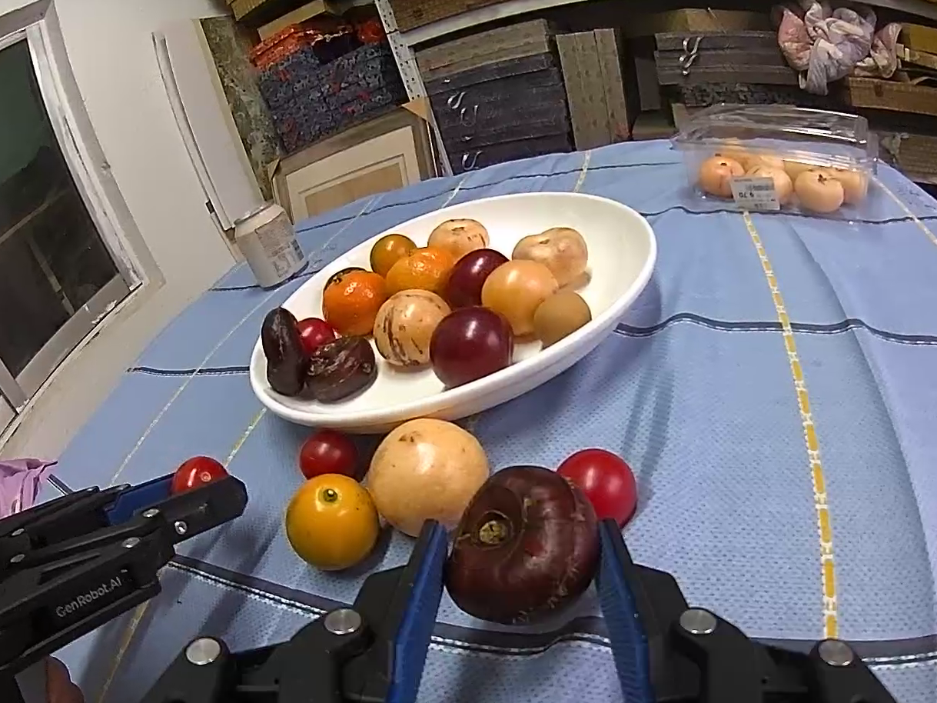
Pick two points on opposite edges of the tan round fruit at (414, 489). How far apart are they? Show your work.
Actual size ≈ 4.4 cm
Opposite edges: (392, 524), (456, 426)
Size in the image = √((456 − 392)² + (524 − 426)²) = 117 px
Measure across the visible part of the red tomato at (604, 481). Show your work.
Actual size ≈ 2.8 cm
Opposite edges: (577, 451), (632, 513)
Size in the image = √((632 − 577)² + (513 − 451)²) = 83 px
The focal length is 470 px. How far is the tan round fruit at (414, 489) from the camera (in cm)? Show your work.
Distance = focal length × actual size / size in the image = 470 × 4.4 / 117 = 17.7 cm
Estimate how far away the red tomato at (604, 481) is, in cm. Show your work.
Distance = focal length × actual size / size in the image = 470 × 2.8 / 83 = 15.9 cm
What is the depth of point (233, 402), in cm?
30.4
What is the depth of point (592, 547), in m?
0.112
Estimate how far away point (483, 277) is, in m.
0.245
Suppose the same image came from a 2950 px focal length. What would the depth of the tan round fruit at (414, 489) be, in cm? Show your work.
Distance = focal length × actual size / size in the image = 2950 × 4.4 / 117 = 110.9 cm
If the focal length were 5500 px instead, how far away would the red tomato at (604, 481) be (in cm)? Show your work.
Distance = focal length × actual size / size in the image = 5500 × 2.8 / 83 = 185.5 cm
